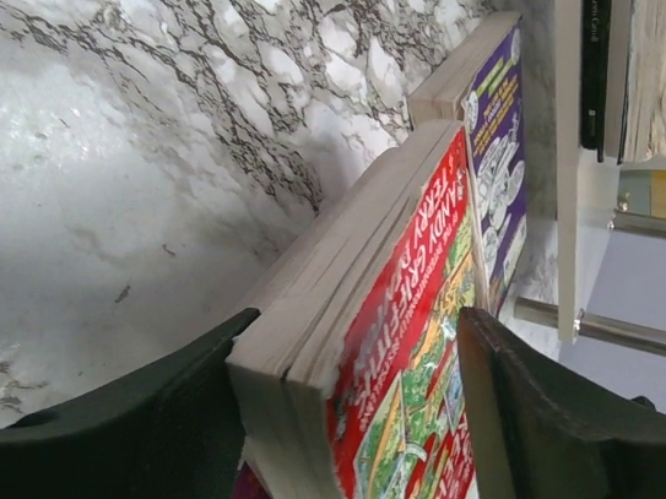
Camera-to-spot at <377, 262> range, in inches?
5.8

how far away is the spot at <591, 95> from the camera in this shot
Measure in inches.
13.2

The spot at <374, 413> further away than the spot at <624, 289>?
No

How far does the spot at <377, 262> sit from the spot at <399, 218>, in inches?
0.8

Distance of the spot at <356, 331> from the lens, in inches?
5.2

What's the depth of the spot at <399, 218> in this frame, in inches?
6.3

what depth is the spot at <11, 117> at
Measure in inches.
5.2

